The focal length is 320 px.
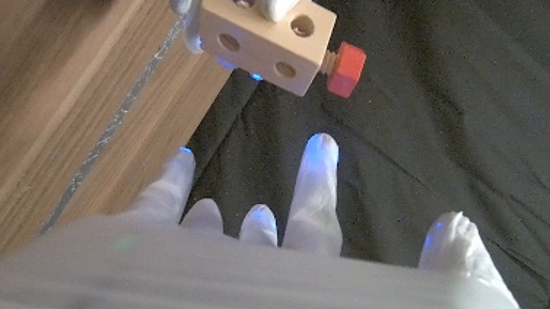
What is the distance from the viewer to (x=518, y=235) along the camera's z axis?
66.5 centimetres

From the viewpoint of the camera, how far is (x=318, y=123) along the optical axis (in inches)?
25.67

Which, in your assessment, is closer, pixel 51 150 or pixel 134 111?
pixel 51 150

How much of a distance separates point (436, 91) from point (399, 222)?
0.896 ft

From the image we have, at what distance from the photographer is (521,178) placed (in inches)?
27.08

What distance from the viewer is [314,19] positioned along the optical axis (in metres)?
0.171

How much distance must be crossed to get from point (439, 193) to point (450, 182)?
0.031m

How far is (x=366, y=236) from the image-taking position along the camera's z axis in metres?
0.621

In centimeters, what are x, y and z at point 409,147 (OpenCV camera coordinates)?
(27.8, -1.1, 66.7)

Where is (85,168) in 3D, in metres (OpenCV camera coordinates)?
(-0.198, 0.015, 0.344)

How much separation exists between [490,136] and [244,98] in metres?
0.530

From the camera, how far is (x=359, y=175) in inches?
25.32

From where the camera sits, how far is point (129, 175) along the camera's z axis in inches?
17.80

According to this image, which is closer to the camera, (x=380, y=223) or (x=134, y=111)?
(x=134, y=111)

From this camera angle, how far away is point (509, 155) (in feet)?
2.274

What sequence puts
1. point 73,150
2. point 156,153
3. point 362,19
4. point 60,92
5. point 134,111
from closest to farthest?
1. point 60,92
2. point 73,150
3. point 134,111
4. point 156,153
5. point 362,19

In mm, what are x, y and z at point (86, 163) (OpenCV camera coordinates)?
(-195, 10, 342)

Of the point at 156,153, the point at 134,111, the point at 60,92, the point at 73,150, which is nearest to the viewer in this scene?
the point at 60,92

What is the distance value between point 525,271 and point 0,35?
0.873 m

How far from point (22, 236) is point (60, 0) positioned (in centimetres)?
20.6

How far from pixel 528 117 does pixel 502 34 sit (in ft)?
0.591

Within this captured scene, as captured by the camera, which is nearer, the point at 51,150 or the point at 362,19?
the point at 51,150

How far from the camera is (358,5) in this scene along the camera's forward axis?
2.335ft
